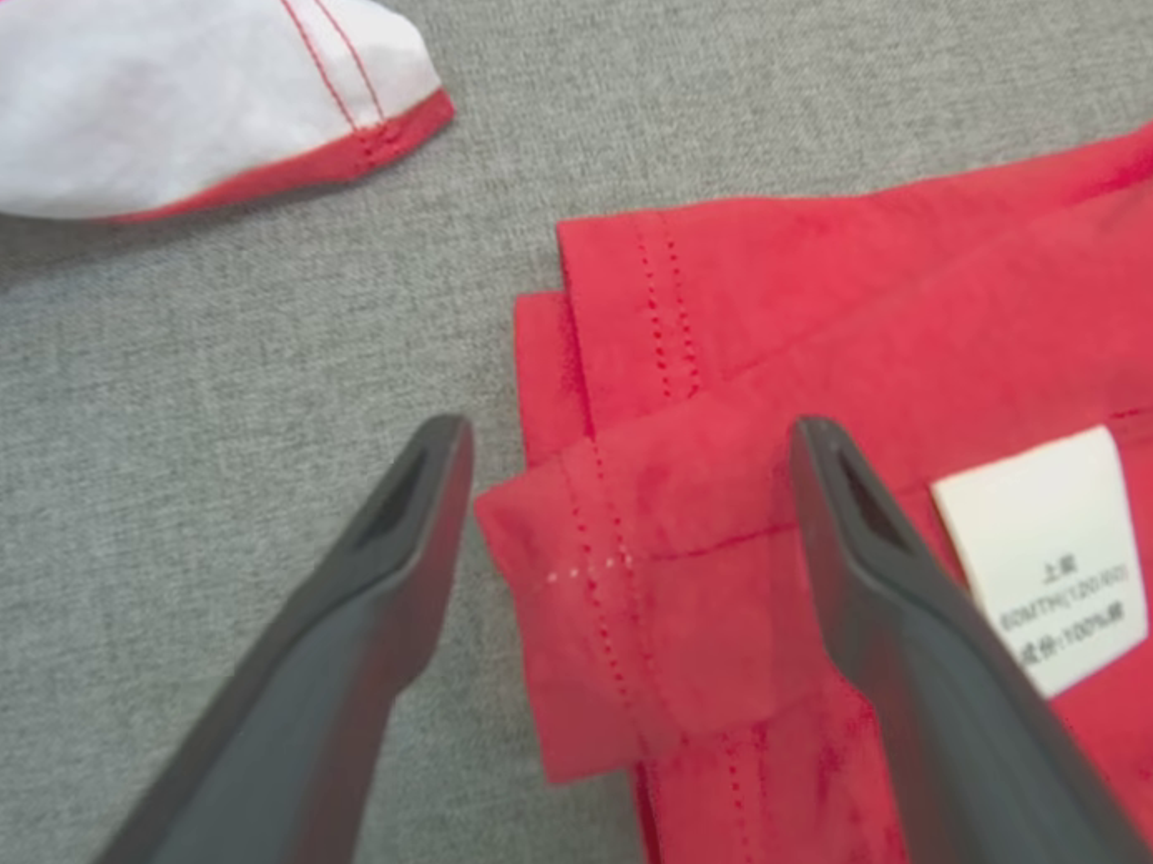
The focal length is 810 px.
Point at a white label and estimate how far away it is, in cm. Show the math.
Location: (1047, 555)
Edge pixels: (1018, 454), (1094, 672)
Span in the image = sqrt((1094 - 1018)^2 + (672 - 454)^2) = 231 px
Physical span ≈ 3.2 cm
Depth = focal length * physical span / span in the image = 810 * 3.2 / 231 = 11.2 cm
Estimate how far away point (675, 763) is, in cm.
11.4
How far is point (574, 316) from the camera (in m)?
0.128
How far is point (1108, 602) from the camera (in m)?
0.111
